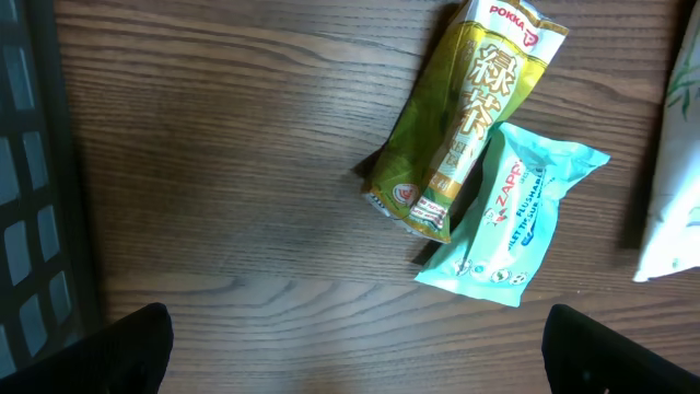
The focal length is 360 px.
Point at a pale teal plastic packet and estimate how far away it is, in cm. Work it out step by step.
Location: (482, 267)
Edges: (470, 296), (554, 140)
Span in the image = sqrt((554 - 470)^2 + (296 - 140)^2) = 177 px
True span ≈ 11.6 cm
Depth = focal length * true span / span in the image = 360 * 11.6 / 177 = 23.6 cm
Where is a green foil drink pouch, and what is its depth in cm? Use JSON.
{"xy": [499, 44], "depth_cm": 17.2}
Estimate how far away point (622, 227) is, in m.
0.27
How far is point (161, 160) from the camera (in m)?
0.22
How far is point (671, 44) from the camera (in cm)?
23.3
